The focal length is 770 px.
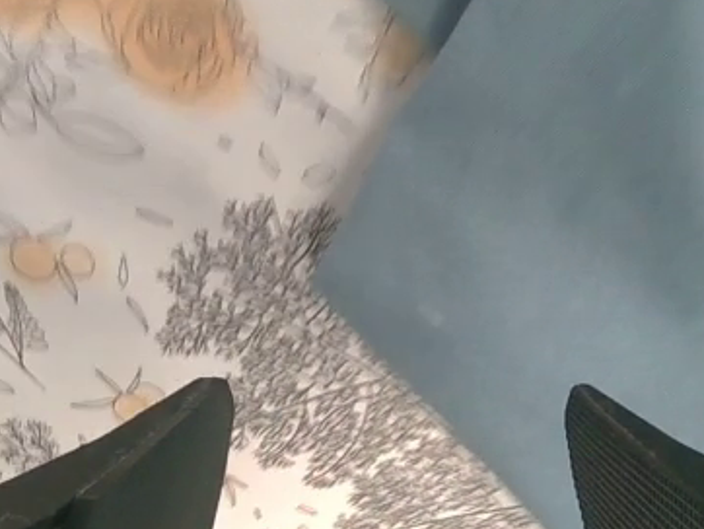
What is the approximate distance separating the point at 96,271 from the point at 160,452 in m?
0.098

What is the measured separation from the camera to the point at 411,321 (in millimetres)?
200

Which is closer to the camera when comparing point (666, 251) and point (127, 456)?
point (127, 456)

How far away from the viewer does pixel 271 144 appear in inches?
7.29

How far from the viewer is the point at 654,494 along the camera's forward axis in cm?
9.2

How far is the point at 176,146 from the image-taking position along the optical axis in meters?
0.186

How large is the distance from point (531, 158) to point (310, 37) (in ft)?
0.195

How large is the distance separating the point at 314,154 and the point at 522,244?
2.23 inches

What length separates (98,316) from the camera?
0.657ft

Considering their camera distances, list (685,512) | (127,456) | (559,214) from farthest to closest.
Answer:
(559,214)
(127,456)
(685,512)

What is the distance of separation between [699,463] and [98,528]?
0.075 metres

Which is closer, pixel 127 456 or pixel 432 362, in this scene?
pixel 127 456

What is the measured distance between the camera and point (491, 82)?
17.9cm

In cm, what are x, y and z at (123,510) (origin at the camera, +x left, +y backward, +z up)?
(2.8, -9.4, -3.0)

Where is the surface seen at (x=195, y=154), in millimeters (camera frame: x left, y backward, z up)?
(37, -186, 26)

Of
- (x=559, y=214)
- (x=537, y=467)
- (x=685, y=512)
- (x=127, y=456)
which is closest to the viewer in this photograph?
(x=685, y=512)

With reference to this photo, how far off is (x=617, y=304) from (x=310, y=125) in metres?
0.092

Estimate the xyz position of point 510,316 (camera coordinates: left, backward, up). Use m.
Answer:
(-0.042, -0.199, -0.014)

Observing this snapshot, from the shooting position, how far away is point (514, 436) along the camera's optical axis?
0.694 ft

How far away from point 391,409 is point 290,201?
64 millimetres

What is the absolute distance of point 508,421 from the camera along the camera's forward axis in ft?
0.688

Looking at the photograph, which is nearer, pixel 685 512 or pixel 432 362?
pixel 685 512

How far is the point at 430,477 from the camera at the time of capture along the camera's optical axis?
8.53 inches
